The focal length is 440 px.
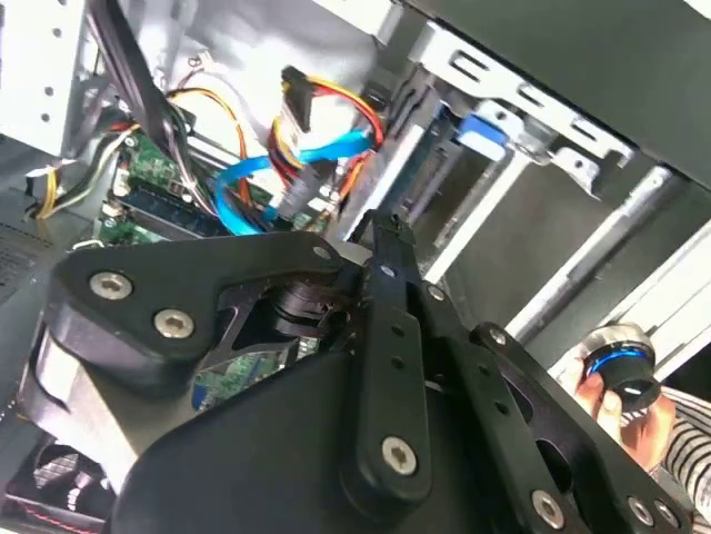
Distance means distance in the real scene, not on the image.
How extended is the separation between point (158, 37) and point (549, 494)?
0.264 metres

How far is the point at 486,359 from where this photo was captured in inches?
3.83

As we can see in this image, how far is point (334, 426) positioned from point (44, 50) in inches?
6.15

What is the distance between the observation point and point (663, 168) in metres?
0.152

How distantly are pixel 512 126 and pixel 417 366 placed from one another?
0.354 feet

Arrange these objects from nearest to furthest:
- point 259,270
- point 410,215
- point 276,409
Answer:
point 276,409 → point 259,270 → point 410,215

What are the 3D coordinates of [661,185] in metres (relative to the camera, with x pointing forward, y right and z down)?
(0.155, 0.109, -0.028)

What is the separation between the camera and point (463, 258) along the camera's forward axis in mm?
316

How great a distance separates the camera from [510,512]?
0.064 meters

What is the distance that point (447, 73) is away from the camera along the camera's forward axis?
13.7cm

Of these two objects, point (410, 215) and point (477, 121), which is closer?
point (477, 121)

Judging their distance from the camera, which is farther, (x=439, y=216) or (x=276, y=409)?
(x=439, y=216)

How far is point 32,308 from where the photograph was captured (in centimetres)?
31.1

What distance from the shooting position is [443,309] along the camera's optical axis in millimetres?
119

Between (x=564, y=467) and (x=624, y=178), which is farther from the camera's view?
(x=624, y=178)

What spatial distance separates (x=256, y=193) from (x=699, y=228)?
23.6 cm

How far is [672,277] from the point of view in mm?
377

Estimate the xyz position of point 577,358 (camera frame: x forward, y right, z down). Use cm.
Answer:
(40.5, 20.7, 8.7)

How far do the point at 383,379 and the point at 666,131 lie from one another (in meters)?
0.131

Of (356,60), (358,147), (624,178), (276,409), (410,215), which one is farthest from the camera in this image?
(356,60)

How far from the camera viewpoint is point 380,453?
0.061m

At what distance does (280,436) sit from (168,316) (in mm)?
26

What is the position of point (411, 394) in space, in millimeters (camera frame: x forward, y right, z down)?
(75, 10, 22)
